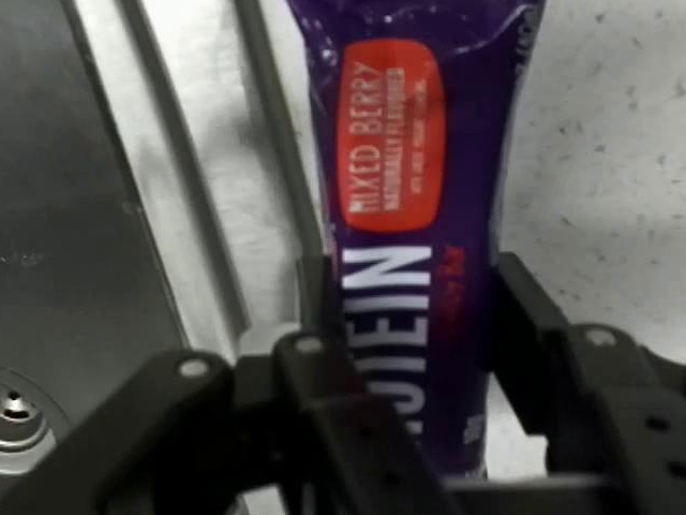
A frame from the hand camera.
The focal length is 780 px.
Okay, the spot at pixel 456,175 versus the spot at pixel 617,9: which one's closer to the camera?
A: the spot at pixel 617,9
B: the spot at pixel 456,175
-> B: the spot at pixel 456,175
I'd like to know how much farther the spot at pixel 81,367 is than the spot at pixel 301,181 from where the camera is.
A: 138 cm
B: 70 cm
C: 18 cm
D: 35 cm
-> C: 18 cm
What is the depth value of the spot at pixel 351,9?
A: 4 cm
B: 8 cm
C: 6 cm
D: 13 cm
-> D: 13 cm
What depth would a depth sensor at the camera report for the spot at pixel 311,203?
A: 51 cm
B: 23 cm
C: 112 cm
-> B: 23 cm
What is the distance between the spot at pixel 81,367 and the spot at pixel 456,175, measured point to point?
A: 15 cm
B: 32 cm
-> B: 32 cm
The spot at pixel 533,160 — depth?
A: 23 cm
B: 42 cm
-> A: 23 cm
